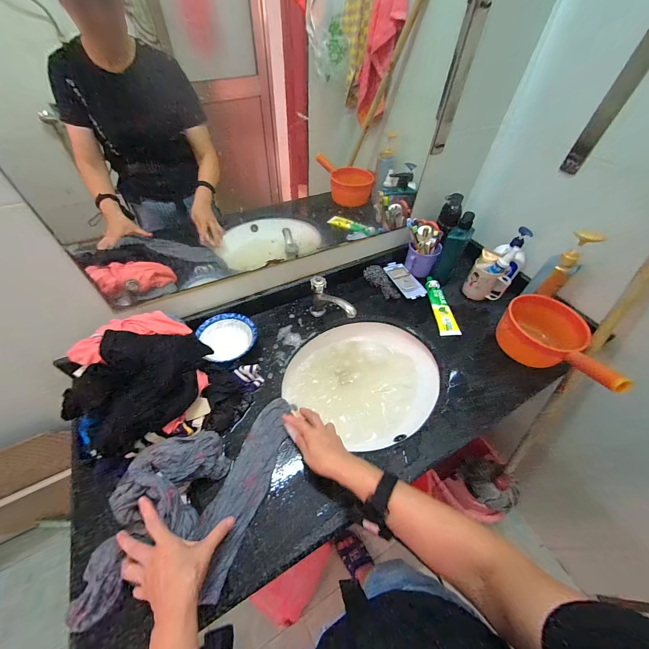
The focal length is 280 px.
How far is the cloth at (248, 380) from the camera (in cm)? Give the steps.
Edge pixels: (240, 365), (255, 391)
Actual size ~ 6.5 cm
Size in the image = sqrt((255 - 240)**2 + (391 - 365)**2) = 30 px
Distance from the camera = focal length * actual size / size in the image = 280 * 6.5 / 30 = 60.7 cm
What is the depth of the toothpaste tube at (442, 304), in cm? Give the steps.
Edge pixels: (428, 277), (455, 336)
Actual size ~ 18.1 cm
Size in the image = sqrt((455 - 428)**2 + (336 - 277)**2) = 65 px
Distance from the camera = focal length * actual size / size in the image = 280 * 18.1 / 65 = 78.0 cm
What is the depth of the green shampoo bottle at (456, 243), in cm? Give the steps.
Edge pixels: (472, 212), (436, 280)
Actual size ~ 21.8 cm
Size in the image = sqrt((472 - 436)**2 + (280 - 212)**2) = 77 px
Distance from the camera = focal length * actual size / size in the image = 280 * 21.8 / 77 = 79.3 cm
